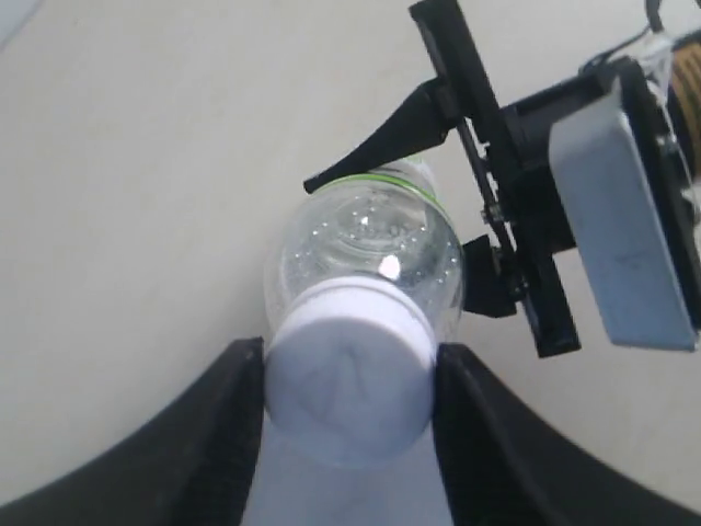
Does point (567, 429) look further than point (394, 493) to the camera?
Yes

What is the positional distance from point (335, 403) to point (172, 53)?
33.7cm

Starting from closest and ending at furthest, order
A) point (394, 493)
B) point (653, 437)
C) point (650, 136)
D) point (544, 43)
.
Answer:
point (394, 493) → point (650, 136) → point (653, 437) → point (544, 43)

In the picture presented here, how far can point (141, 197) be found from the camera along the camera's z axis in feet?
1.145

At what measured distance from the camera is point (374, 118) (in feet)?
1.188

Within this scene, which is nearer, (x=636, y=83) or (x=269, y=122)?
(x=636, y=83)

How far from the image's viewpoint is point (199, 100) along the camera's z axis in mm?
359

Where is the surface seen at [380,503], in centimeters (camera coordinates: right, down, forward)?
(0.4, 3.0, 6.2)

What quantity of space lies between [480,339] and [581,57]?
20.6cm

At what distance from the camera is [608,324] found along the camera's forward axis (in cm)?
17.1

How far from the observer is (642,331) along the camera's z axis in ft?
0.543

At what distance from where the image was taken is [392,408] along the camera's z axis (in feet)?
0.288

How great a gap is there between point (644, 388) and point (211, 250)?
27.6 cm

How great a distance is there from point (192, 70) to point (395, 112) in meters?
0.187

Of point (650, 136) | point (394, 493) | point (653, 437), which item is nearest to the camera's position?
point (394, 493)

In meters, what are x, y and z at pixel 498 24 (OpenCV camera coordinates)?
(0.104, -0.148, 0.376)

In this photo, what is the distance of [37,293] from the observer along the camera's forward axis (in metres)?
0.340

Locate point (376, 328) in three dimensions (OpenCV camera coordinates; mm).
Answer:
(6, 18, 110)

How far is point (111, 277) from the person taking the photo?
1.116 feet

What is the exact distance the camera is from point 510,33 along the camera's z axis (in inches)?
14.72

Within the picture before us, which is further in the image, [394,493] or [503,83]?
[503,83]

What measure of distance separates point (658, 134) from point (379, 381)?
4.30 inches

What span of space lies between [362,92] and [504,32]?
0.353ft
